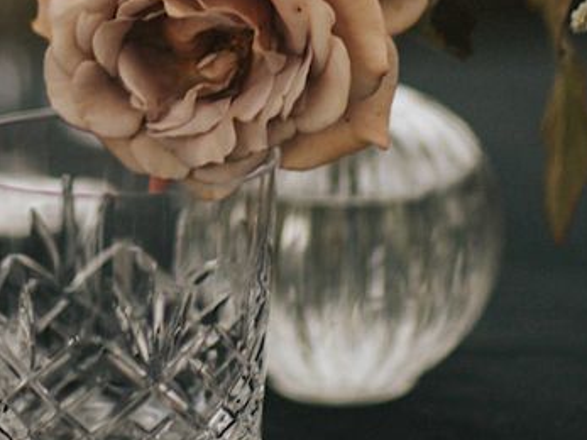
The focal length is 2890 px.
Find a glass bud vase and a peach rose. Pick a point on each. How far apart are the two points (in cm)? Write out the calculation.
Glass bud vase: at (381, 259), depth: about 75.4 cm
Peach rose: at (215, 26), depth: about 64.0 cm
Difference across the image: about 7.9 cm
Depth difference = 75.4 - 64.0 = 11.4 cm
Distance = sqrt(difference across the image^2 + depth difference^2) = sqrt(7.9^2 + 11.4^2) = 13.9 cm
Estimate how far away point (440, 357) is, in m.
0.78
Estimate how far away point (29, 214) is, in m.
0.65
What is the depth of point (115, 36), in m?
0.64
